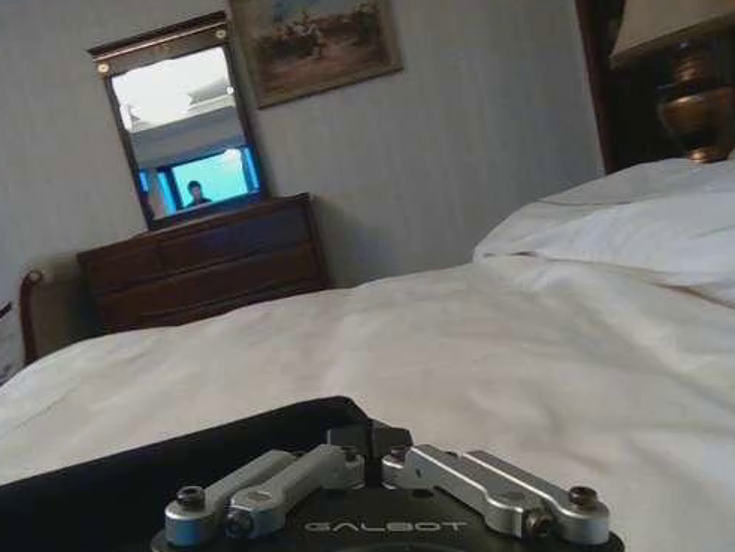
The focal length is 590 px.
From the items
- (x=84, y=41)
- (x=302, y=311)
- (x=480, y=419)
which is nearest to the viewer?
(x=480, y=419)

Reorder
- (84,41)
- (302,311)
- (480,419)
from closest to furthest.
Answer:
(480,419) < (302,311) < (84,41)

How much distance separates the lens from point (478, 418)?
411 mm

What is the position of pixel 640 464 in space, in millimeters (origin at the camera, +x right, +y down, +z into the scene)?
(147, 102, 317)

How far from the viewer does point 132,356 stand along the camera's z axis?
96.8 cm

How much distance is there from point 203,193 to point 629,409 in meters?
3.00

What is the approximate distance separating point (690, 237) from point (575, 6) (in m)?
2.89

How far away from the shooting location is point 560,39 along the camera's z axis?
123.83 inches

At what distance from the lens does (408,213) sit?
3224 millimetres

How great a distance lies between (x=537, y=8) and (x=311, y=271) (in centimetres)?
181.4

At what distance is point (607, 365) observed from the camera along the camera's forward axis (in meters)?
0.46

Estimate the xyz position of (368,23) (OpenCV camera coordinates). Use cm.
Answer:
(0.0, -131.0, 309.4)

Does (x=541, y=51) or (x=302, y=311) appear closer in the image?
(x=302, y=311)

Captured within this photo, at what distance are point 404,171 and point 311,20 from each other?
91.5cm

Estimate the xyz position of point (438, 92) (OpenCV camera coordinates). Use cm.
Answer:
(37.1, -96.9, 315.5)

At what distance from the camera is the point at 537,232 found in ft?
3.49

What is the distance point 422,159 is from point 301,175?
2.155 feet

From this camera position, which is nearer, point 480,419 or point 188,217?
point 480,419

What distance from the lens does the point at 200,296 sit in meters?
2.74

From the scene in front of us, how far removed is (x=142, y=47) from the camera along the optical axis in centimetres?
301.0

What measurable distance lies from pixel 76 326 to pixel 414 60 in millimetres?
2213

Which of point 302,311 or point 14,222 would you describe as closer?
point 302,311

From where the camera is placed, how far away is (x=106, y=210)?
3155 mm
